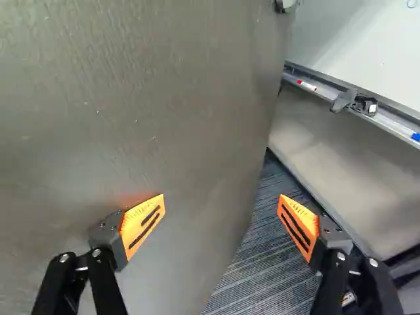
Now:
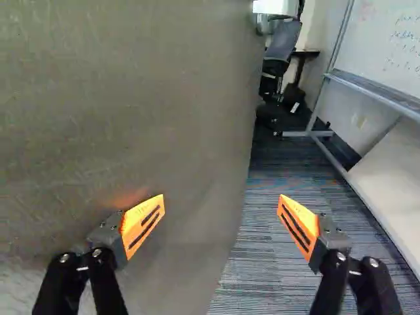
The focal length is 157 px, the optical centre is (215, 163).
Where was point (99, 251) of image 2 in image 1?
on the gripper
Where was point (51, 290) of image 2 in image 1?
on the gripper
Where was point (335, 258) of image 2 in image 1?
on the gripper
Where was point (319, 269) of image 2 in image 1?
on the gripper
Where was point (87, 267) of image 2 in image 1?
on the gripper
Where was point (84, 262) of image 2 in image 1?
on the gripper
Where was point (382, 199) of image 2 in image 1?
[285, 147]
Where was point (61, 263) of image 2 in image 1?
on the gripper
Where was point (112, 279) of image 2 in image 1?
on the gripper
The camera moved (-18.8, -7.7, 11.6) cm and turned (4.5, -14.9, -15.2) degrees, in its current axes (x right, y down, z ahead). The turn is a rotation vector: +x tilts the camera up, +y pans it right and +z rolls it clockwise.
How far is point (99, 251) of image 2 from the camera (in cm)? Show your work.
In image 1: it moves with the camera, so can't triangulate
Depth ≈ 10.3 cm
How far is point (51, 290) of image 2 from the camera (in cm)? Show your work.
In image 1: it moves with the camera, so can't triangulate
Depth ≈ 8.0 cm
